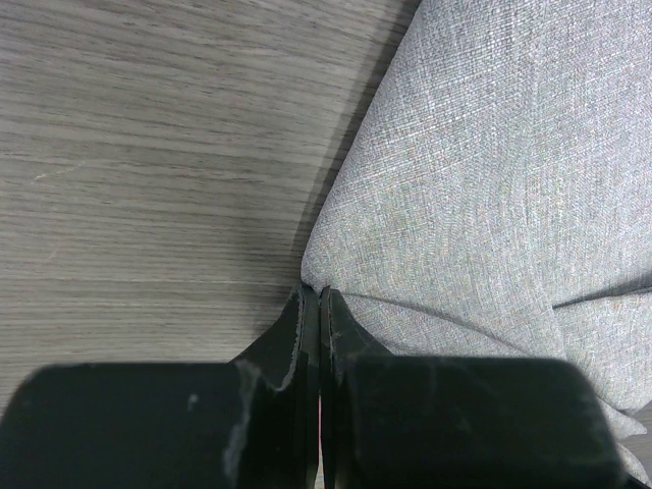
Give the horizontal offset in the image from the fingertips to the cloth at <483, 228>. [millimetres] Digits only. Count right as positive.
67
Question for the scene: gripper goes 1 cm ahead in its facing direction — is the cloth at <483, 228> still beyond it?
Yes.
